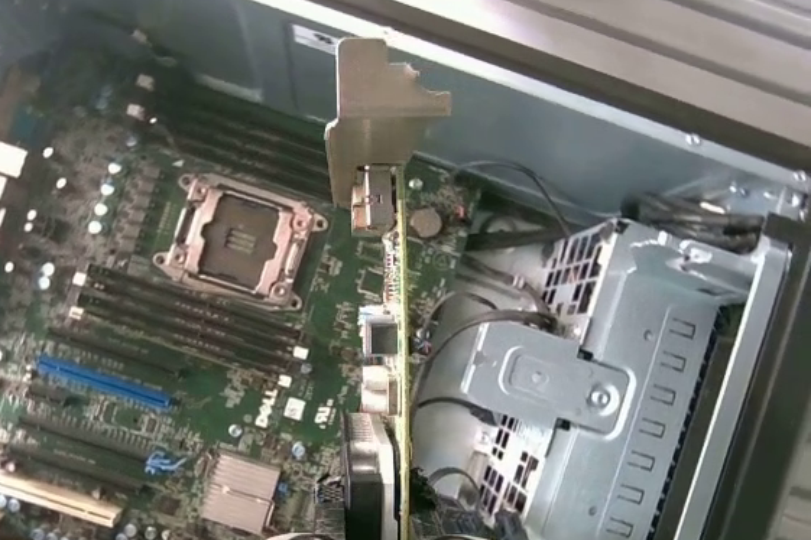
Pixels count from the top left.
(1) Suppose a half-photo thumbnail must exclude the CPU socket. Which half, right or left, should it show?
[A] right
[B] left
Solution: [A] right
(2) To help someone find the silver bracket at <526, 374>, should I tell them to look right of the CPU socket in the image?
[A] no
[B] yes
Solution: [B] yes
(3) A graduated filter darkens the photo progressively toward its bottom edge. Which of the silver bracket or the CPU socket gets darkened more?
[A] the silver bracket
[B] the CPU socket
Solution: [A] the silver bracket
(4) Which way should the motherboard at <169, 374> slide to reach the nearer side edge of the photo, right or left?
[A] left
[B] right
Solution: [A] left
